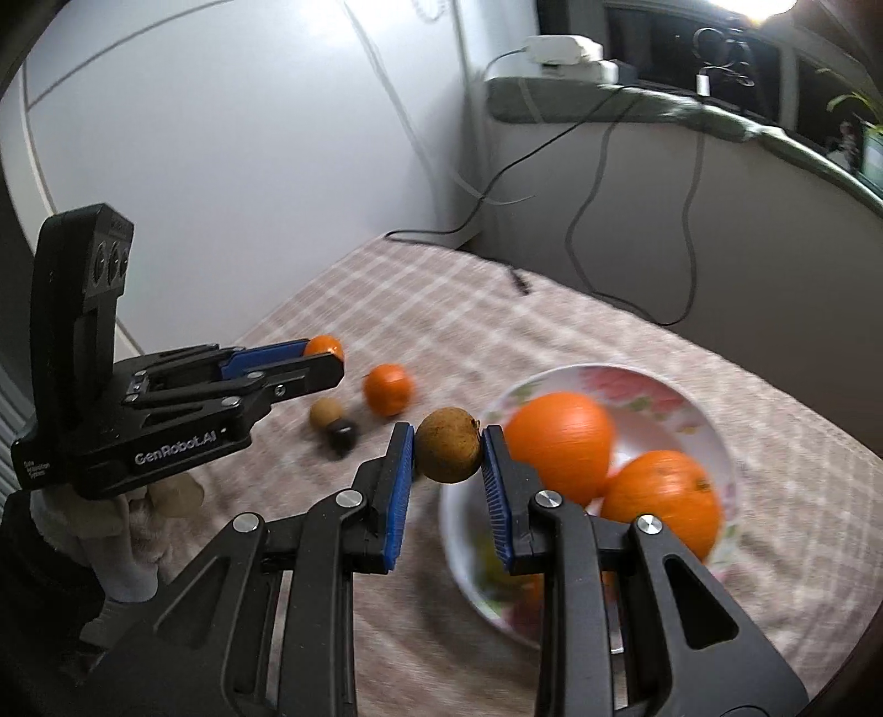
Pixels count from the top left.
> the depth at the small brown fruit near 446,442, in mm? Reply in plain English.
The small brown fruit near 446,442 lies at roughly 110 mm from the camera.
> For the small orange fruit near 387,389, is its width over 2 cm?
yes
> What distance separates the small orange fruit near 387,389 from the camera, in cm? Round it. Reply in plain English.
From the viewpoint of this photo, the small orange fruit near 387,389 is 24 cm away.
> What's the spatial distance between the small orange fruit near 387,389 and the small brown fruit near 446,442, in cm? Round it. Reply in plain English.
The small orange fruit near 387,389 and the small brown fruit near 446,442 are 13 cm apart.
